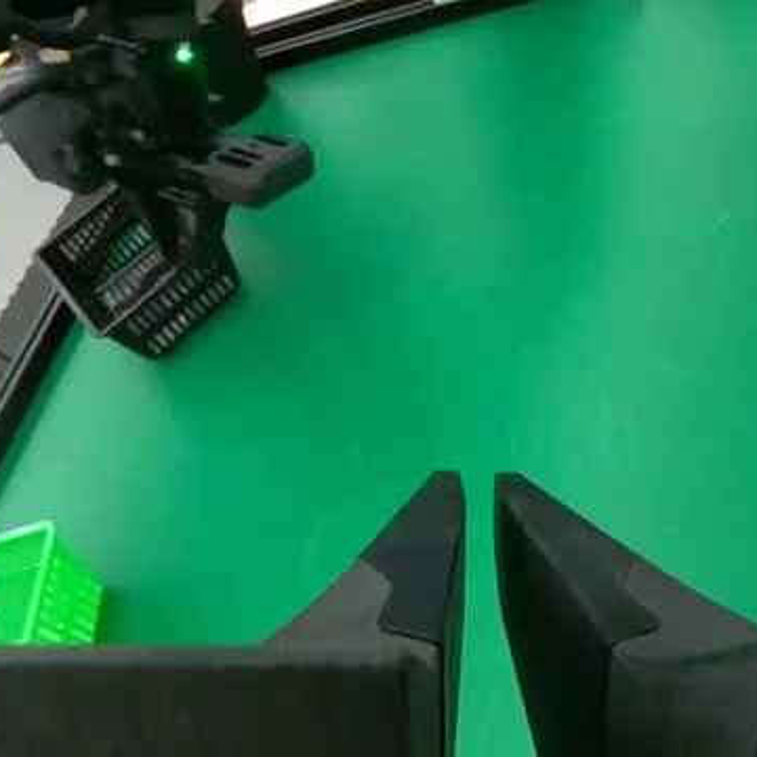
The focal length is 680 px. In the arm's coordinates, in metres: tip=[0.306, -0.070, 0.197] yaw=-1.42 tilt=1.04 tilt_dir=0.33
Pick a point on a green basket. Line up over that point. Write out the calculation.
Green basket: pixel (5, 589)
Spot straight below the gripper: (602, 750)
Error right in the image ≈ -0.322 m
Error up in the image ≈ 0.096 m
Image right, in the arm's axes = (cos(yaw), sin(yaw)) = (cos(-1.42), sin(-1.42)) = (0.150, -0.989)
Image up, in the arm's axes = (-sin(yaw), cos(yaw)) = (0.989, 0.150)
Move = error right × image right + error up × image up = -0.322 × (0.150, -0.989) + 0.096 × (0.989, 0.150) = (0.047, 0.333) m
Goal = tip + move = (0.306, -0.070) + (0.047, 0.333) = (0.353, 0.263) m
Distance to move = √(0.047² + 0.333²) = 0.336 m
Lined up already (within 0.02 m)? 0.336 ≥ 0.02, so no
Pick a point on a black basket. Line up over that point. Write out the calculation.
Black basket: pixel (141, 293)
Spot straight below the gripper: (602, 750)
Error right in the image ≈ -0.257 m
Error up in the image ≈ 0.284 m
Image right, in the arm's axes = (cos(yaw), sin(yaw)) = (cos(-1.42), sin(-1.42)) = (0.150, -0.989)
Image up, in the arm's axes = (-sin(yaw), cos(yaw)) = (0.989, 0.150)
Move = error right × image right + error up × image up = -0.257 × (0.150, -0.989) + 0.284 × (0.989, 0.150) = (0.242, 0.297) m
Goal = tip + move = (0.306, -0.070) + (0.242, 0.297) = (0.548, 0.227) m
Distance to move = √(0.242² + 0.297²) = 0.383 m
Lined up already (within 0.02 m)? 0.383 ≥ 0.02, so no
